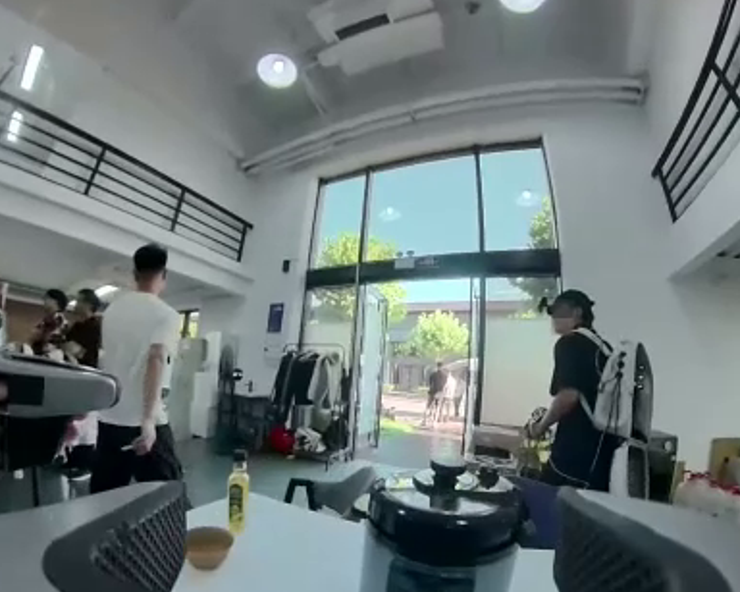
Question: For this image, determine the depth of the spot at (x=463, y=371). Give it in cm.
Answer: about 375.5 cm

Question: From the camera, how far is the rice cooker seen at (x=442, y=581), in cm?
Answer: about 28.3 cm

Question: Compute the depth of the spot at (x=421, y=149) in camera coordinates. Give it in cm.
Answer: about 477.0 cm

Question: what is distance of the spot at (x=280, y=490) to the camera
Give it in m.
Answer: about 2.566 m

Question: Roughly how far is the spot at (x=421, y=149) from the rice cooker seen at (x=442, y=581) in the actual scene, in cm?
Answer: about 537.6 cm

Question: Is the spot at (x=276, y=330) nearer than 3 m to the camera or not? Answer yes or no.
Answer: no

